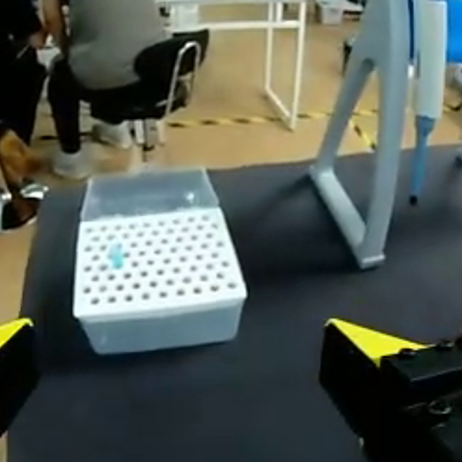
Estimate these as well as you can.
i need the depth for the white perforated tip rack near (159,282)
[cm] 30 centimetres
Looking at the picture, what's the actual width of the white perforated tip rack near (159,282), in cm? 13 centimetres
